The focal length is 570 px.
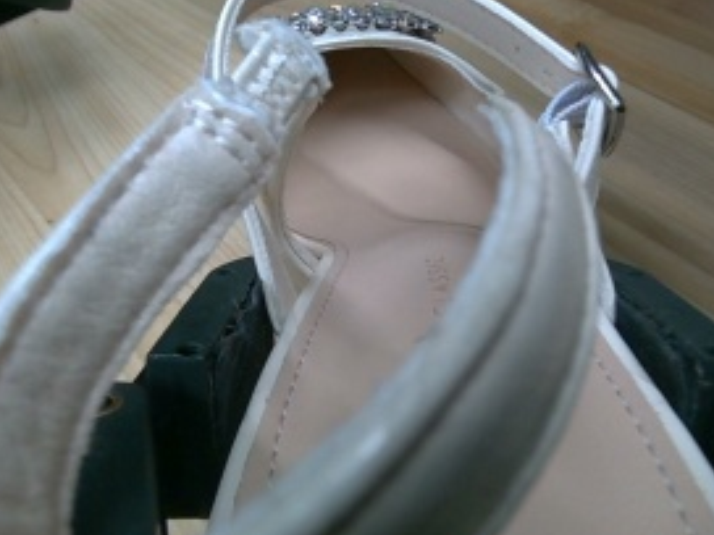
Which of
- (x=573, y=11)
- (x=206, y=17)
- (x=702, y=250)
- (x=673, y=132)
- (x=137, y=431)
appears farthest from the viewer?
(x=206, y=17)

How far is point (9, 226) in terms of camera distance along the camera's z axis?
202 millimetres

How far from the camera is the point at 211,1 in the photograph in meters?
0.285

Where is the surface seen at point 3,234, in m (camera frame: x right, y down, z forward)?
(-0.122, -0.011, 0.200)

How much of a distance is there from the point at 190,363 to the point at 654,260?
13.5cm

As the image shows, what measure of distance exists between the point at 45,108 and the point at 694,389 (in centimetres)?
26.0

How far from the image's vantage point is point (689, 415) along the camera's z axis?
0.073 meters

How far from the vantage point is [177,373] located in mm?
71

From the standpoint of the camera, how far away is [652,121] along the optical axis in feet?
0.622

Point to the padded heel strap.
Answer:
(145, 274)

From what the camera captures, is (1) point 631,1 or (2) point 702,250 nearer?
(2) point 702,250

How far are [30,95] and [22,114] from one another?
0.043ft

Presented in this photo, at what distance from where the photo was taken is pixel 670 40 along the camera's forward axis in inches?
7.87

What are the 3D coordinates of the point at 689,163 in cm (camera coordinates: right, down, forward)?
(10.5, -3.3, 17.6)

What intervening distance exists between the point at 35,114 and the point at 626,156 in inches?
9.21

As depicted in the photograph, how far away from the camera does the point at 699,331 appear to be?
77 millimetres

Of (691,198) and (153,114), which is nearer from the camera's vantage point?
(691,198)

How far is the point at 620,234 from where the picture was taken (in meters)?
0.163
